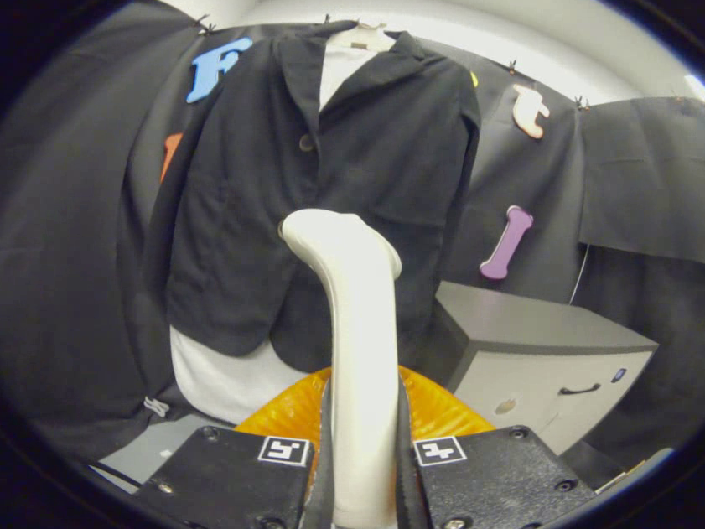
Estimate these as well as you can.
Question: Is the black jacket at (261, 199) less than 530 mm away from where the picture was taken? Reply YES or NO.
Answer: YES.

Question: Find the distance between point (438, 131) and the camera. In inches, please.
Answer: 13.1 in.

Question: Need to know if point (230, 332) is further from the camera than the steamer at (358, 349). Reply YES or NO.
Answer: YES.

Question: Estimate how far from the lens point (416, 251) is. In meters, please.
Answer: 0.341 m.

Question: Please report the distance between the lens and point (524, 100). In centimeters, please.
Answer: 71.1 cm.

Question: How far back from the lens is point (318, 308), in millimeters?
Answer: 343 mm.

